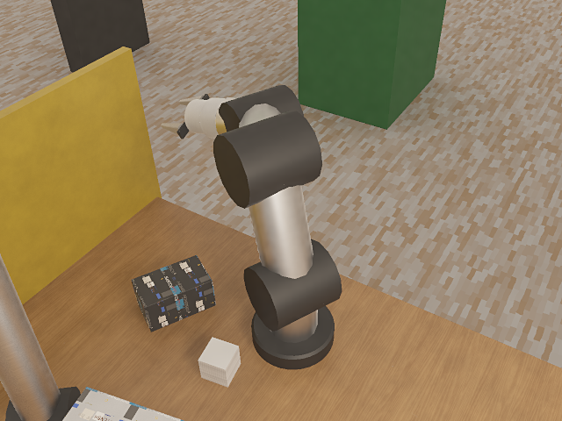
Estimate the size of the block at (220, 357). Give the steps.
Physical size ~ 6.3 cm
Endpoints: (212, 380), (226, 342)
Size in pixels = sqrt((226 - 212)**2 + (380 - 342)**2) = 40 px
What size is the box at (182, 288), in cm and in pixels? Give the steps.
Physical size ~ 12.5 cm
Endpoints: (139, 306), (210, 278)
Size in pixels = sqrt((210 - 139)**2 + (306 - 278)**2) = 76 px
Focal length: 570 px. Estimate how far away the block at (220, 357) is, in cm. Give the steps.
Depth = focal length * physical size / size in pixels = 570 * 6.3 / 40 = 89.8 cm
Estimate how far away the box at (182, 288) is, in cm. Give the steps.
Depth = focal length * physical size / size in pixels = 570 * 12.5 / 76 = 93.8 cm
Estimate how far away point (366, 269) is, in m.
2.061
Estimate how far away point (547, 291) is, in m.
1.961
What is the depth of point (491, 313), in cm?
189.5
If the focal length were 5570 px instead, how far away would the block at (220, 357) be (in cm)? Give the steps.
Depth = focal length * physical size / size in pixels = 5570 * 6.3 / 40 = 877.3 cm
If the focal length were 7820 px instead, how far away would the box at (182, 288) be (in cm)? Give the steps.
Depth = focal length * physical size / size in pixels = 7820 * 12.5 / 76 = 1286.2 cm
